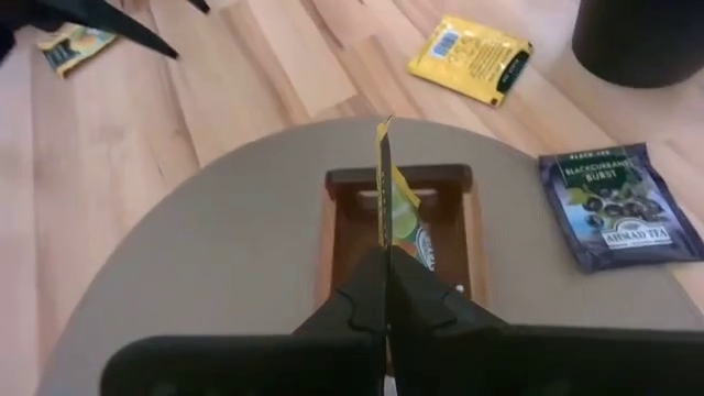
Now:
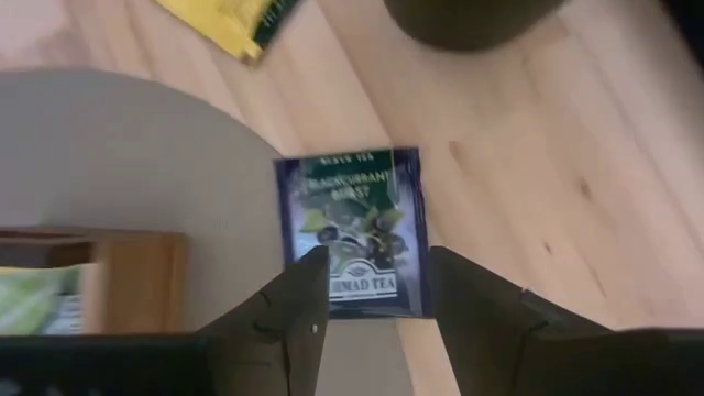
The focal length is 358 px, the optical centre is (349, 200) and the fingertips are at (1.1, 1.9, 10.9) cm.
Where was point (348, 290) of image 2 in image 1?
[629, 239]
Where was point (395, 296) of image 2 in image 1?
[670, 243]
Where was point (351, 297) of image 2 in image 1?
[634, 244]
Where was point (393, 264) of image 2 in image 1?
[658, 220]
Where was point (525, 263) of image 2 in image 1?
out of view
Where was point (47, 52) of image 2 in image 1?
[342, 110]
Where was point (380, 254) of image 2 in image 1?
[645, 213]
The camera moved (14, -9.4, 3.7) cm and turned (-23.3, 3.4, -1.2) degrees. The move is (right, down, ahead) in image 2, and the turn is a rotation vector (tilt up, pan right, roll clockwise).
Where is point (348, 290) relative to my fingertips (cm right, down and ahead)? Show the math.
In image 1: (629, 239)
Lens distortion: small
Corrected for the turn = (629, 239) rotated by (23.3, -3.4, 1.2) degrees = (606, 97)
Shift in x = 606 − 348 = 258 px
Pixels from centre = 606 − 349 = 257 px
Depth = (focal length × move right − pixels from centre × move ahead) ÷ shift = (358 × 14 − 257 × 3.7) ÷ 258 = (5012 − 950.9) ÷ 258 = 4061.1 ÷ 258 = 15.7 cm
Right of the camera = (x − centre x) × depth ÷ focal length = (348 − 349) × 15.7 ÷ 358 = 0.0 cm
Down from the camera = (y − centre y) × depth ÷ focal length = (290 − 200) × 15.7 ÷ 358 = 3.9 cm
From the fingertips = (right, down, depth) − fingertips = (0.0, 3.9, 15.7) − (1.1, 1.9, 10.9) = (-1.1, 2.0, 4.8) cm
Between the fingers? no
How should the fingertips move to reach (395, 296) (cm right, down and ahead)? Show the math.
In image 1: (670, 243)
Lens distortion: small
Corrected for the turn = (670, 243) rotated by (23.3, -3.4, 1.2) degrees = (643, 102)
Shift in x = 643 − 395 = 248 px
Pixels from centre = 643 − 349 = 294 px
Depth = (focal length × move right − pixels from centre × move ahead) ÷ shift = (358 × 14 − 294 × 3.7) ÷ 248 = (5012 − 1087.8) ÷ 248 = 3924.2 ÷ 248 = 15.8 cm
Right of the camera = (x − centre x) × depth ÷ focal length = (395 − 349) × 15.8 ÷ 358 = 2.0 cm
Down from the camera = (y − centre y) × depth ÷ focal length = (296 − 200) × 15.8 ÷ 358 = 4.2 cm
From the fingertips = (right, down, depth) − fingertips = (2.0, 4.2, 15.8) − (1.1, 1.9, 10.9) = (0.9, 2.3, 4.9) cm
Between the fingers? no
